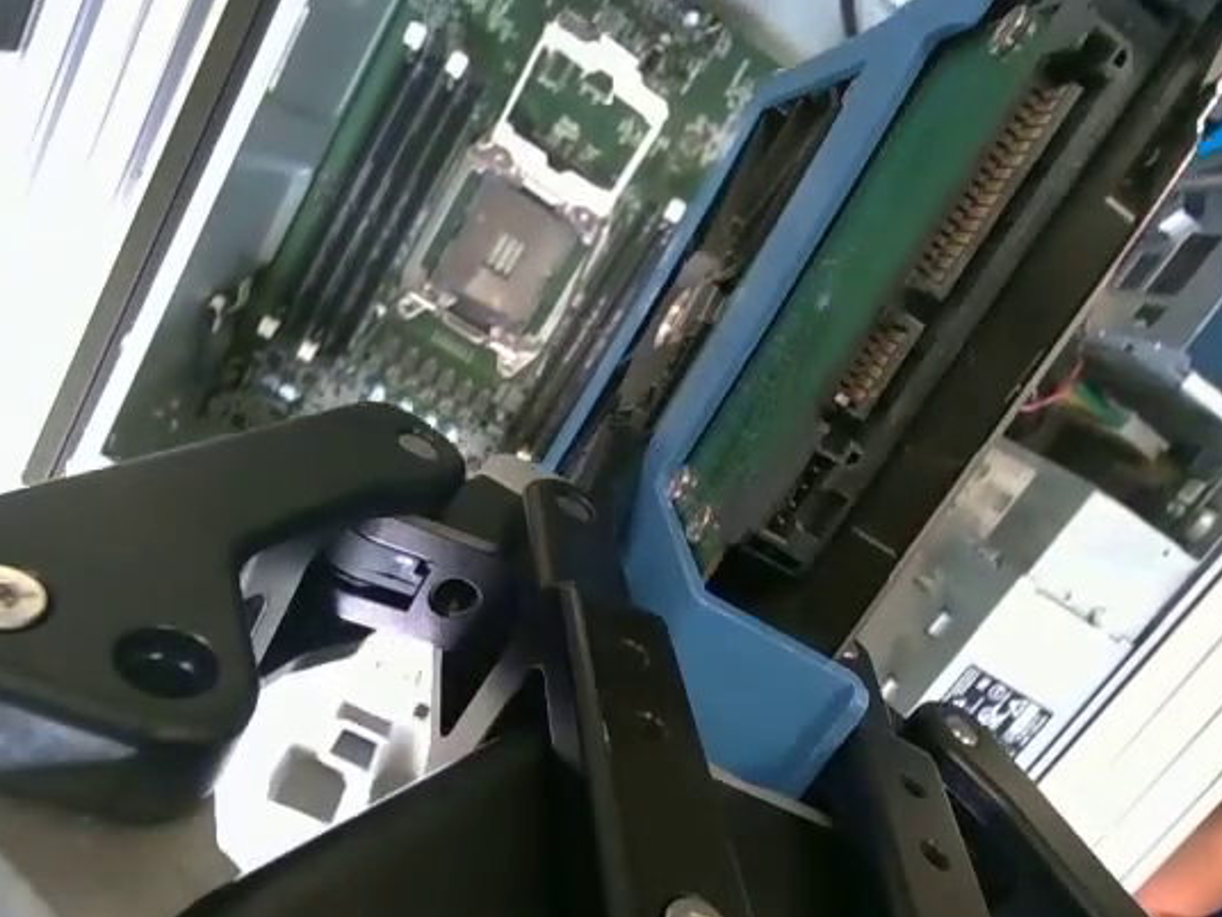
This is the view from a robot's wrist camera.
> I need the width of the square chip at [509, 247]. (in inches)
2.1
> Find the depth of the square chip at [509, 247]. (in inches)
17.5
